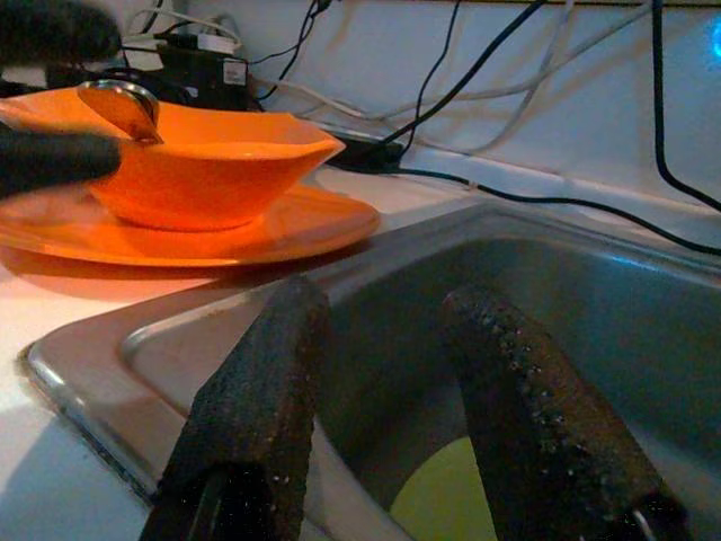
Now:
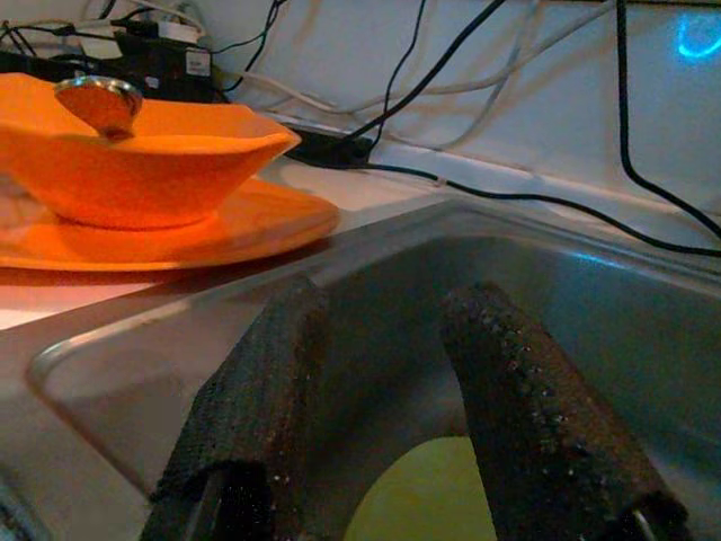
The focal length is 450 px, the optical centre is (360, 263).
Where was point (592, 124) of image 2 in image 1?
[625, 128]
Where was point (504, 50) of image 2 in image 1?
[536, 56]
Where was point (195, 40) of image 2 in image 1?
[232, 50]
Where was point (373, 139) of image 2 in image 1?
[404, 144]
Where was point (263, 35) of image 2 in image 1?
[297, 46]
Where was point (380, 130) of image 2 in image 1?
[411, 135]
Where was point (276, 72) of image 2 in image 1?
[309, 81]
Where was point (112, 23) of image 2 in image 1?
[154, 36]
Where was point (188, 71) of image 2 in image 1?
[225, 81]
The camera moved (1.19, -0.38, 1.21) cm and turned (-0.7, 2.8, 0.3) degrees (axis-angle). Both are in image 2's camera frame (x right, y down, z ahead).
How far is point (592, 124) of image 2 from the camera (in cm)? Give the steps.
In image 1: (625, 128)
Lens distortion: small
Corrected for the turn = (625, 128) rotated by (0.7, -2.8, -0.3) degrees = (596, 124)
Shift in x = 596 - 592 = 4 px, too small to triangulate
Depth: about 42.6 cm
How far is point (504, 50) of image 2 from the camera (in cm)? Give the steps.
In image 1: (536, 56)
Lens distortion: small
Corrected for the turn = (536, 56) rotated by (0.7, -2.8, -0.3) degrees = (511, 52)
Shift in x = 511 - 504 = 7 px, too small to triangulate
Depth: about 44.2 cm
